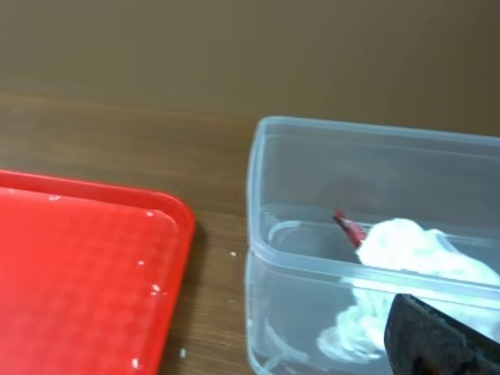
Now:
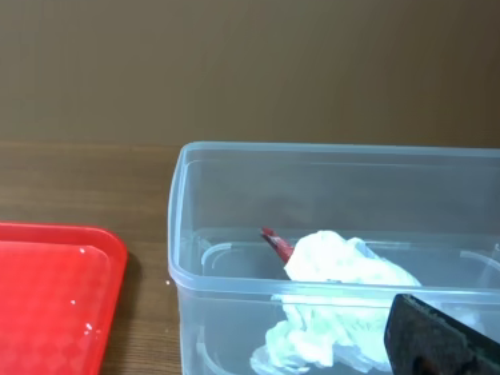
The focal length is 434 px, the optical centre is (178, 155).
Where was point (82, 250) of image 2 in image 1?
[149, 213]
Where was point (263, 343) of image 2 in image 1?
[332, 325]
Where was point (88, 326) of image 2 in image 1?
[155, 287]
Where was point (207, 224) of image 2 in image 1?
[278, 201]
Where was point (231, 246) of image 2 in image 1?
[300, 224]
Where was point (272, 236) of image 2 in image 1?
[344, 219]
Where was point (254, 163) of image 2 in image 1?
[332, 142]
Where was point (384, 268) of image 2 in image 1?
[466, 264]
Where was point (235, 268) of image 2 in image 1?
[305, 247]
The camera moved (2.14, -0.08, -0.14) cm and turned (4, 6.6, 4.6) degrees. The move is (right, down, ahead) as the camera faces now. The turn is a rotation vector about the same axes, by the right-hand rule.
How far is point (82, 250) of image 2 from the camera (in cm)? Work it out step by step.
In image 1: (149, 213)
Lens distortion: small
With the camera's turn undone = (149, 213) rotated by (-4, -6.6, -4.6) degrees = (104, 249)
Parallax in x = 104 - 82 = 22 px
Pixels from centre = 104 - 178 = -74 px
Depth = (focal length * move right - pixels from centre * move ahead) / parallax = (434 * 2.14 - (-74) * (-0.14)) / 22 = (928.76 - 10.36) / 22 = 918.4 / 22 = 41.7 cm
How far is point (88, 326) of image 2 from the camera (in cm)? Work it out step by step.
In image 1: (155, 287)
Lens distortion: small
With the camera's turn undone = (155, 287) rotated by (-4, -6.6, -4.6) degrees = (116, 326)
Parallax in x = 116 - 88 = 28 px
Pixels from centre = 116 - 178 = -62 px
Depth = (focal length * move right - pixels from centre * move ahead) / parallax = (434 * 2.14 - (-62) * (-0.14)) / 28 = (928.76 - 8.68) / 28 = 920.08 / 28 = 32.9 cm
